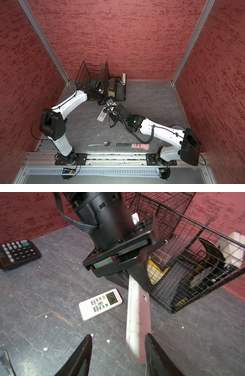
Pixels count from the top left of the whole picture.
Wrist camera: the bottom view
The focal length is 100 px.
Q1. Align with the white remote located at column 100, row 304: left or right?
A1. It's left for the white remote located at column 100, row 304.

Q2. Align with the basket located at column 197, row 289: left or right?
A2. It's right for the basket located at column 197, row 289.

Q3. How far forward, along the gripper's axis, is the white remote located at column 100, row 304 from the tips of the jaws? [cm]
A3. 19.5cm along the approach axis.

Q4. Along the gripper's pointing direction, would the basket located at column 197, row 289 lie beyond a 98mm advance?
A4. Yes

